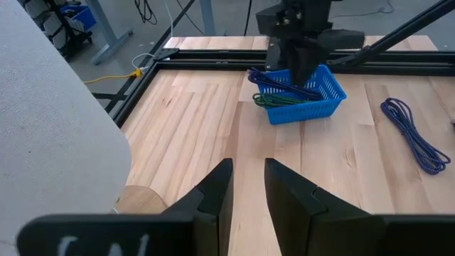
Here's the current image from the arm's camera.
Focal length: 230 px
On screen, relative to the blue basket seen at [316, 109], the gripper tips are lower.
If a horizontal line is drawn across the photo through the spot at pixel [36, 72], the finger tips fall below it.
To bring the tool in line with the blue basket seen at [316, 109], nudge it right.
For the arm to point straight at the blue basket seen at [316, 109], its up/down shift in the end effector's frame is 5.8 cm down.
